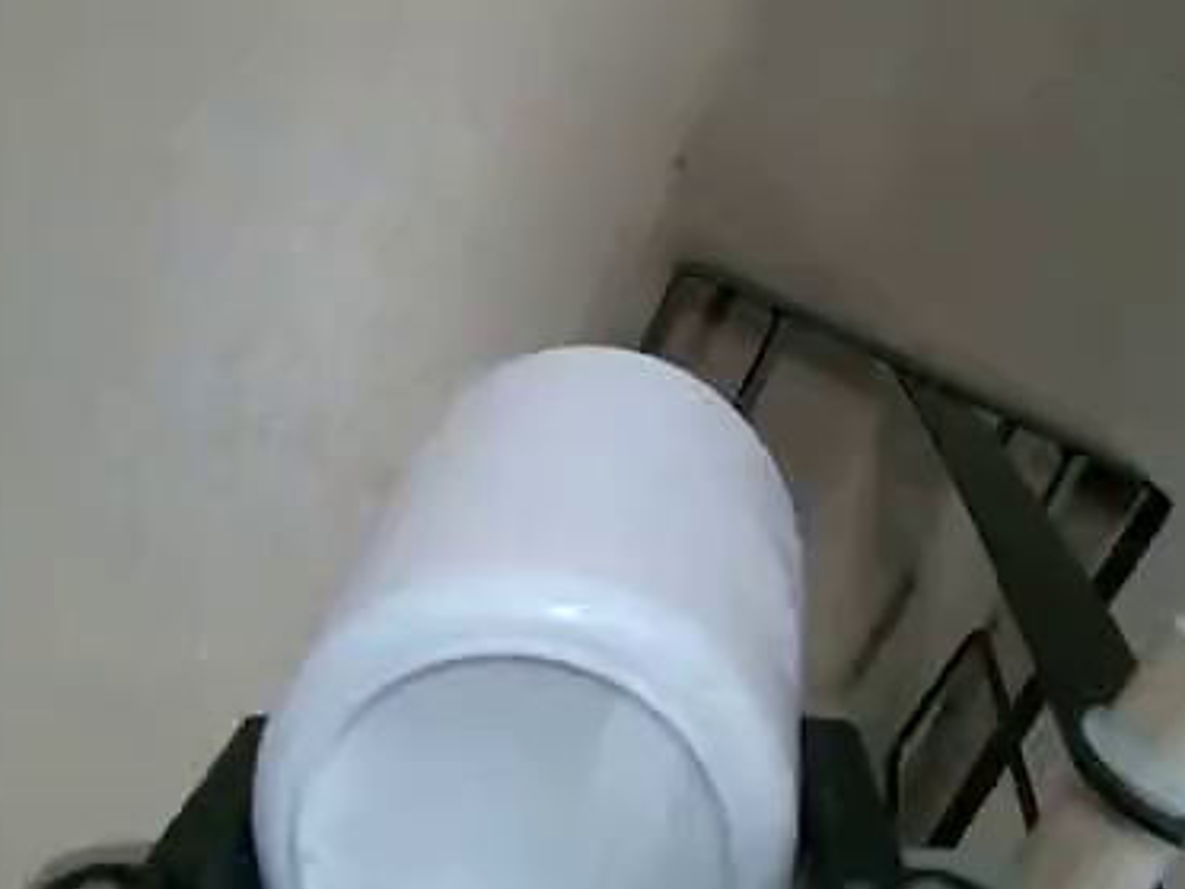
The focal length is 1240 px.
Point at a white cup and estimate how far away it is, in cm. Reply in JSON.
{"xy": [527, 785], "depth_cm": 12.2}
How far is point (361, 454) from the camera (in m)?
0.318
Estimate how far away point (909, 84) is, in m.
0.292
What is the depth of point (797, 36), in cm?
29.1
